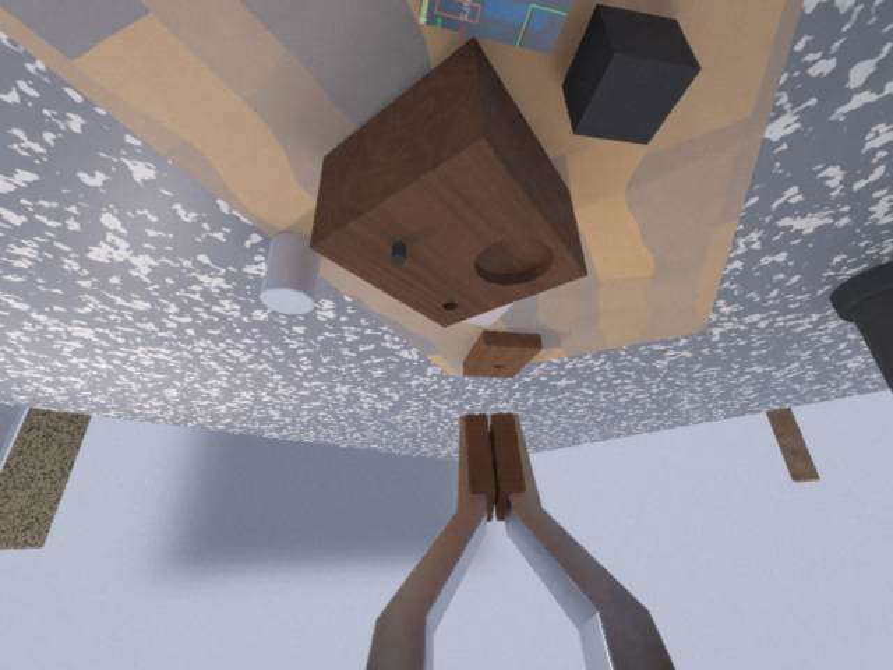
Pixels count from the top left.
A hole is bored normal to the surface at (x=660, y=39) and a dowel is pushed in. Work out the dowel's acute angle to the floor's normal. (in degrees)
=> 90
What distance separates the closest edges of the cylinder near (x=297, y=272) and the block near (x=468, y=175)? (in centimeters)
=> 6.2
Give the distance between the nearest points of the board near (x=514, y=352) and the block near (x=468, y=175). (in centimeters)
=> 13.6
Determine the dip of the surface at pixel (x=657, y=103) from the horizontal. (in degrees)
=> 0
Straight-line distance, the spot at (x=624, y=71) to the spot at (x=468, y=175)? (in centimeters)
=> 7.0
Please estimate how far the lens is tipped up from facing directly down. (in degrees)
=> 64
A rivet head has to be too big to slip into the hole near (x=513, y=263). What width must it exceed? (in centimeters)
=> 4.1
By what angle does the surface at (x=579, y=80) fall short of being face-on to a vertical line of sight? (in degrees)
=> 90
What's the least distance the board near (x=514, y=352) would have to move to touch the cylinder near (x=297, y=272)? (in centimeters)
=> 18.5
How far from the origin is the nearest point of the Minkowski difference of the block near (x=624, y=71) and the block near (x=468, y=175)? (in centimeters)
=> 2.1
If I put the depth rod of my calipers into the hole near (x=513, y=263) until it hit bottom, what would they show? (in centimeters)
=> 0.8
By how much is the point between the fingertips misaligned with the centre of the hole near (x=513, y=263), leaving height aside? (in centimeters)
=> 4.9
